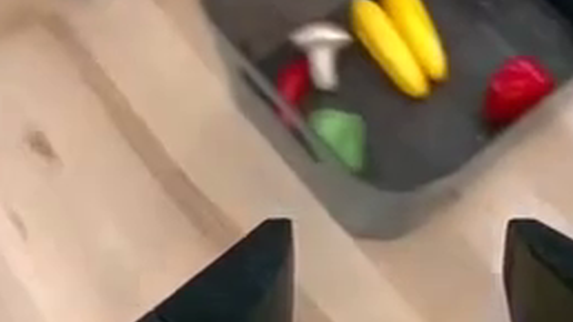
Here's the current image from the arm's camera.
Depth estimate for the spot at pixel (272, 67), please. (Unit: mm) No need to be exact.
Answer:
384
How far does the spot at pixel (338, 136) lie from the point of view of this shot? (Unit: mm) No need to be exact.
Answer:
338
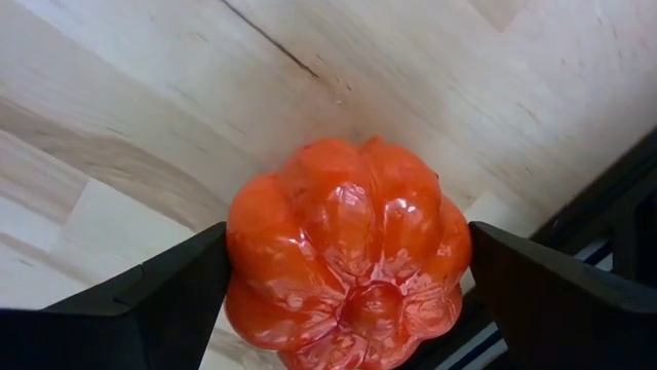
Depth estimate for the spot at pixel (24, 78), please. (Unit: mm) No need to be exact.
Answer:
100
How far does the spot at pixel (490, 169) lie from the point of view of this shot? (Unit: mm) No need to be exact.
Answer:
128
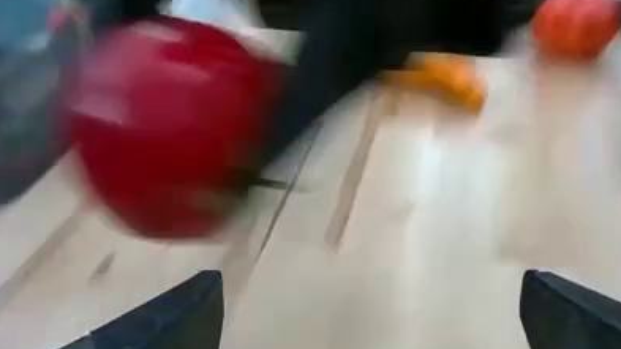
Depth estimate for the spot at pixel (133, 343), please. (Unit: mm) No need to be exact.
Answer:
72
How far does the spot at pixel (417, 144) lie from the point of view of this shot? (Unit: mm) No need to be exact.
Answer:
389
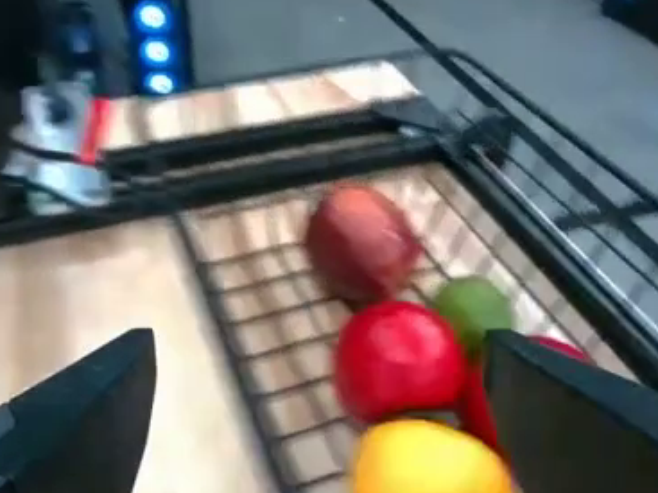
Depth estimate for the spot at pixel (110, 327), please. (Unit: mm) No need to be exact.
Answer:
358
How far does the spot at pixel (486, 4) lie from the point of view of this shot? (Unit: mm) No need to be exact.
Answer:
3040
